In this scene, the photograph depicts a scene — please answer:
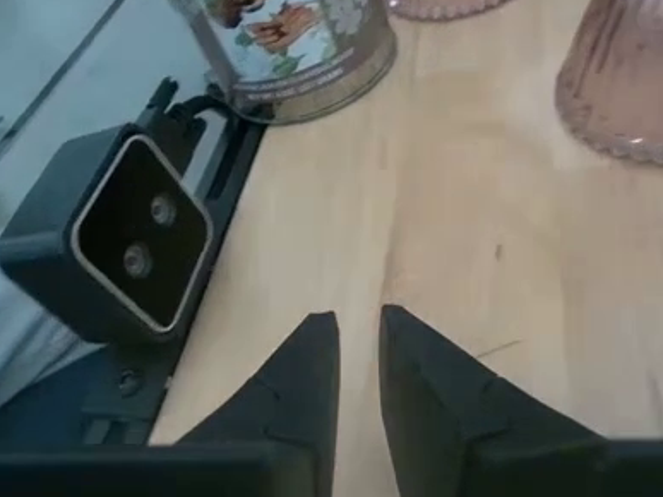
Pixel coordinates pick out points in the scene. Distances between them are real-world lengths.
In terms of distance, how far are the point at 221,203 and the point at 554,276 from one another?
4.43 inches

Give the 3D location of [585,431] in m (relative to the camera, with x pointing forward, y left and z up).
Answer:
(0.064, -0.029, -0.021)

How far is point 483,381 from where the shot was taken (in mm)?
74

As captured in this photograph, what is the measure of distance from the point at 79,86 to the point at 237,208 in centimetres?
219.7

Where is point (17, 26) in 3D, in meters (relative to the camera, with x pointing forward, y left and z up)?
(2.743, 1.616, 1.143)

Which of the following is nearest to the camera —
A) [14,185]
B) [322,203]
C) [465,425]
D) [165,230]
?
[465,425]

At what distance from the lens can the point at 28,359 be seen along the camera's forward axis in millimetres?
565

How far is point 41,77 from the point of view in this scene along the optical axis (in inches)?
88.21

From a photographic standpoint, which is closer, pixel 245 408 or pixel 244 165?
pixel 245 408

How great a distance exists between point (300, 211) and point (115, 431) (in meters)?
0.088

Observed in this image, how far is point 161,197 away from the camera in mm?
155

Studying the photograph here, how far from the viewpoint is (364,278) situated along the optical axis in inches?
6.40

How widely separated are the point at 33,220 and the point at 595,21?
0.156 m

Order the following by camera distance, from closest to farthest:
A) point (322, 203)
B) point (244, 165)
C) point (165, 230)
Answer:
point (165, 230) → point (322, 203) → point (244, 165)

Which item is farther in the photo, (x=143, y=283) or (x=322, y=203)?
(x=322, y=203)

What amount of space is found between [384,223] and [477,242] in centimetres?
2.9

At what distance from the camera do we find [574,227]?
0.153m

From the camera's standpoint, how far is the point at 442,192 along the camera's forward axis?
0.175 meters

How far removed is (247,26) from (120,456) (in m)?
0.179

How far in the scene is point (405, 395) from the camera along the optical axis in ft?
0.285

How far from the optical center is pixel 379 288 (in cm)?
15.9

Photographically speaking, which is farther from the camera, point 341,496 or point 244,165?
point 244,165

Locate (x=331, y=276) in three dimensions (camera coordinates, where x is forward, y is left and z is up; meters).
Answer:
(0.166, 0.000, -0.008)
